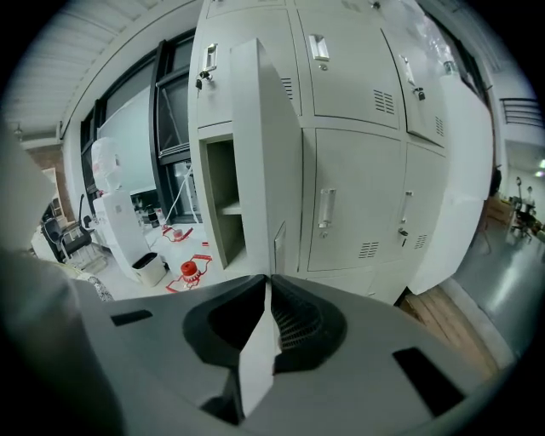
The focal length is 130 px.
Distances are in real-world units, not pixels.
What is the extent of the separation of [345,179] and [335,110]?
17.1cm

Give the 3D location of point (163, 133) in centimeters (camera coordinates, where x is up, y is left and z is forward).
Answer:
(80.2, 106.8, 94.3)

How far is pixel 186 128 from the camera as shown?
1.01 m

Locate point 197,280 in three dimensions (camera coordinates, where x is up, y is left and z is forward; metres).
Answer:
(-0.268, 0.288, 0.433)

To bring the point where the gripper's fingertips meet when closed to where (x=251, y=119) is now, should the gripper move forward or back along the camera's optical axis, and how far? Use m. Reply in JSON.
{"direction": "back", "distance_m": 0.023}

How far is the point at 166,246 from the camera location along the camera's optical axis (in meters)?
0.70

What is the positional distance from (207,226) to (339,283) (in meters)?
0.51

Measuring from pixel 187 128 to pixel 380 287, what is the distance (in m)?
1.86

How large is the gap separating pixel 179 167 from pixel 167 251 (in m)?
0.95

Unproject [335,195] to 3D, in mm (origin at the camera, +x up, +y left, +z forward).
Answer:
(45, -169, 308)

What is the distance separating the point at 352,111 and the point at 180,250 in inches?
39.78

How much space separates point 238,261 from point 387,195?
0.55 meters

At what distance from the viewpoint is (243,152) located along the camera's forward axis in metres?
0.09

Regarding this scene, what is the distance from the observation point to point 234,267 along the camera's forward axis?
1.440ft

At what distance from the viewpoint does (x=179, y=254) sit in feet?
2.24

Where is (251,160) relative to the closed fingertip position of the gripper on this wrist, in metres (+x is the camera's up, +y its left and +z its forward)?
(0.093, 0.007, -0.014)

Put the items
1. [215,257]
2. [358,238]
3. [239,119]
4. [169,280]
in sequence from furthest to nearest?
[169,280] → [215,257] → [358,238] → [239,119]

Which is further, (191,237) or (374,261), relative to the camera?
(191,237)

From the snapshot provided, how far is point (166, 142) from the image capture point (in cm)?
100.3

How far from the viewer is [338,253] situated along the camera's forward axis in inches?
14.41

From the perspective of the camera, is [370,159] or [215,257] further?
[215,257]

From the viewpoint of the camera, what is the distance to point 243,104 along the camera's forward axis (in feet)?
0.26

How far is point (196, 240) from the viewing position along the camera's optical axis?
0.78 metres

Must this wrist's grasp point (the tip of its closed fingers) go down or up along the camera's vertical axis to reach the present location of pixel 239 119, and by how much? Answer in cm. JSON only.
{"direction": "up", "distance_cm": 12.4}

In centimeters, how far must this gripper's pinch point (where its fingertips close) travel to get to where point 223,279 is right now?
42.8

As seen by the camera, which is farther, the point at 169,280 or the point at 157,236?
the point at 157,236

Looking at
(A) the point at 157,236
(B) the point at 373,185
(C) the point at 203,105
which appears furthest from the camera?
(A) the point at 157,236
